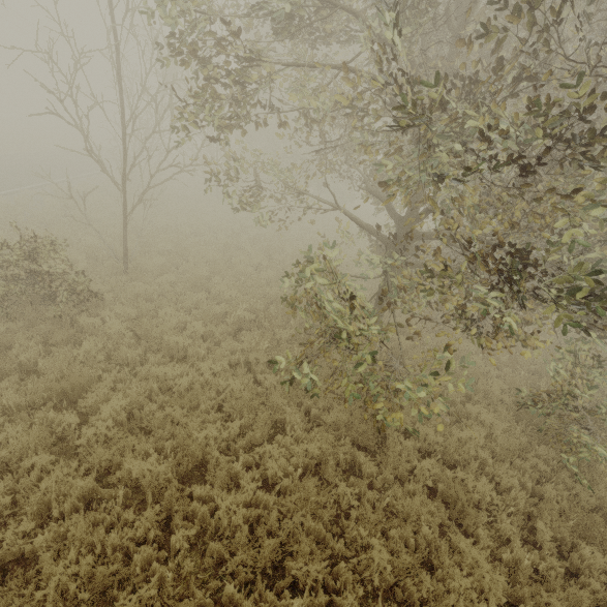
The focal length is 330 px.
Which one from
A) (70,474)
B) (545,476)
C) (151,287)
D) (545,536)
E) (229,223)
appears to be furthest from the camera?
(229,223)

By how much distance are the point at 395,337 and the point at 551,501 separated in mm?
5113

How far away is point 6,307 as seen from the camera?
798 centimetres

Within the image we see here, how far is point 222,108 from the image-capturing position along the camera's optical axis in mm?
6409

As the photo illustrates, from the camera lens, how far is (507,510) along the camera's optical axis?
611 centimetres

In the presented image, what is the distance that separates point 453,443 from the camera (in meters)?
6.60

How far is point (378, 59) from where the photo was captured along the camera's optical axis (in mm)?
4152

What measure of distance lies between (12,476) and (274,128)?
78.8ft

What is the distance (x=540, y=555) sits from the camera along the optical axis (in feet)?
17.6

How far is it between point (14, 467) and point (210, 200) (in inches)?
777

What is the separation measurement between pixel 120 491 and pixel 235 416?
6.79 ft

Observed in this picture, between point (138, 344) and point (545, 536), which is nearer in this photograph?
point (545, 536)

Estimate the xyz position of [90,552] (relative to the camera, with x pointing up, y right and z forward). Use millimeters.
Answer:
(-3288, -2813, 4562)

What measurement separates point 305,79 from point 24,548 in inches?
324

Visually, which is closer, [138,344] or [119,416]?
[119,416]

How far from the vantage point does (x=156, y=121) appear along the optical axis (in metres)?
9.41

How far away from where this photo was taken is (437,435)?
264 inches

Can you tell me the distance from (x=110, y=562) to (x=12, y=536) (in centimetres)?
127

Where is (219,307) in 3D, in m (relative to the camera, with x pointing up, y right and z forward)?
(-0.11, -2.46, 9.84)

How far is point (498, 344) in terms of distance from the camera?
446 centimetres

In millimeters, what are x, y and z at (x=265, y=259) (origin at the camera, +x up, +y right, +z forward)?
(2025, -1711, 14895)

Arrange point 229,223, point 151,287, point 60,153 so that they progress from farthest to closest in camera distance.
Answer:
1. point 60,153
2. point 229,223
3. point 151,287

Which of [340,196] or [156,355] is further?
[340,196]
